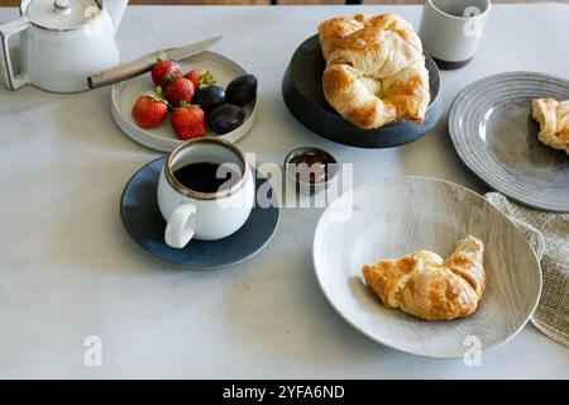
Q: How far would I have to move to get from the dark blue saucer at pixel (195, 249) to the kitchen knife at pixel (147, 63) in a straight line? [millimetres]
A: approx 274 millimetres
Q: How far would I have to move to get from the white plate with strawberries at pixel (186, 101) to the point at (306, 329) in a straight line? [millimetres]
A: approx 313 millimetres
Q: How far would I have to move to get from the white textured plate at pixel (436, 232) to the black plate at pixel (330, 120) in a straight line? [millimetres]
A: approx 169 millimetres
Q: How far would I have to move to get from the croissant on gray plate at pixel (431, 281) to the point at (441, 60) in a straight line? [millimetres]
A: approx 379 millimetres
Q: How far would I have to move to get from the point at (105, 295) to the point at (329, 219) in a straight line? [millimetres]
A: approx 240 millimetres
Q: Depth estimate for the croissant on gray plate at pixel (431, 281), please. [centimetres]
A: That's 107.3 centimetres.
